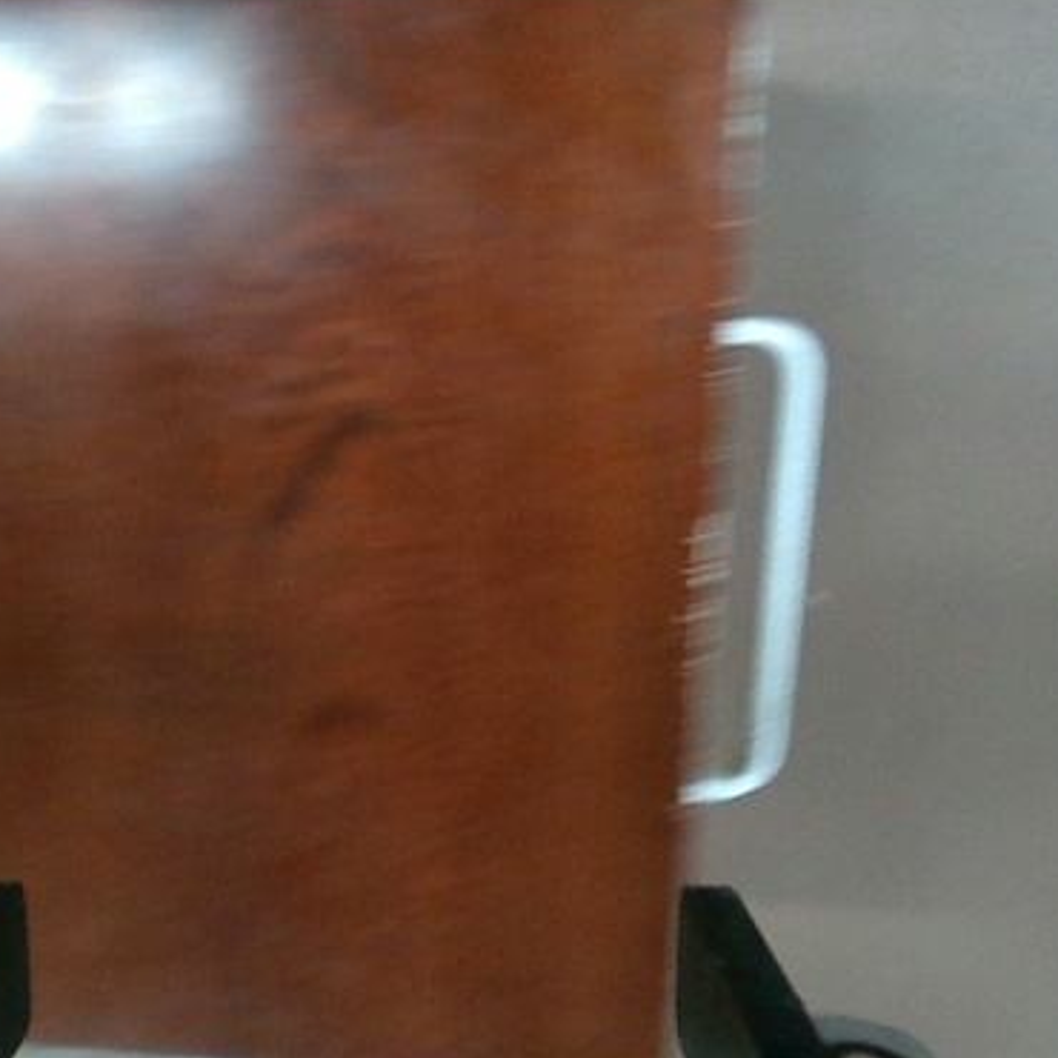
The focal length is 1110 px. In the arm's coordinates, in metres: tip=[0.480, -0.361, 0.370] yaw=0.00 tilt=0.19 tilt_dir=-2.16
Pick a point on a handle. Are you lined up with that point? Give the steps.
Handle: at (790, 347)
Where the gripper would land: (444, 602)
Error right in the image ≈ 0.139 m
Error up in the image ≈ 0.054 m
Image right, in the arm's axes = (cos(yaw), sin(yaw)) = (cos(0.00), sin(0.00)) = (1.000, 0.000)
Image up, in the arm's axes = (-sin(yaw), cos(yaw)) = (0.000, 1.000)
Move = error right · image right + error up · image up = 0.139 · (1.000, 0.000) + 0.054 · (0.000, 1.000) = (0.139, 0.054) m
New position = tip + move = (0.480, -0.361) + (0.139, 0.054) = (0.619, -0.307) m
Distance to move = √(0.139² + 0.054²) = 0.149 m
Lined up (within 0.02 m)? 0.149 ≥ 0.02, so no
